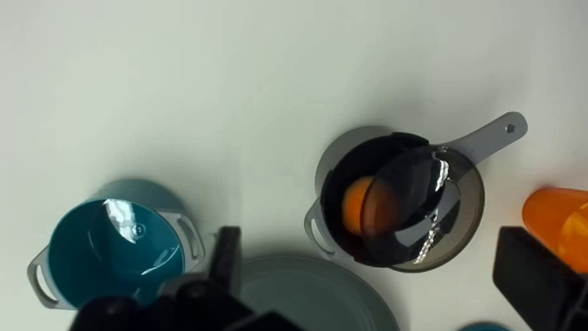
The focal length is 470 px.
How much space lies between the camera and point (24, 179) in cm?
45.0

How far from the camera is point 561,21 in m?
0.449

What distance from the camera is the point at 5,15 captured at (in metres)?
0.413

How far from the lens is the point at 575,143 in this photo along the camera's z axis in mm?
478

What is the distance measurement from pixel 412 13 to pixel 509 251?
1.096 ft

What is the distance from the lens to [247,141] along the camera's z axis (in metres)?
0.458

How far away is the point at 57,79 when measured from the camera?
1.410 ft

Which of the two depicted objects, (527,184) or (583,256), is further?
(527,184)

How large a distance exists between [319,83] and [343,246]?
6.03 inches

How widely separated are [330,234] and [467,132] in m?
0.175

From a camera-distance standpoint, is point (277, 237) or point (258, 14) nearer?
point (258, 14)

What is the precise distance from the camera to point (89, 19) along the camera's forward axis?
0.420 meters

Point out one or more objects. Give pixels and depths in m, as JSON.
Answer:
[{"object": "black pot", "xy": [373, 158], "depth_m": 0.402}, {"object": "lid", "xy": [460, 226], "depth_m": 0.400}]

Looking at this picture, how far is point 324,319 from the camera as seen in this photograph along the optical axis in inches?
19.08

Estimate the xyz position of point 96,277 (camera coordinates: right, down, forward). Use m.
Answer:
(-0.194, 0.110, 0.451)

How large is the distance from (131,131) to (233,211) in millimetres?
126

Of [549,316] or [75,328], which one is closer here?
[75,328]

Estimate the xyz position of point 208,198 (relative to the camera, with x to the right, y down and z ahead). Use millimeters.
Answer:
(-86, 33, 469)
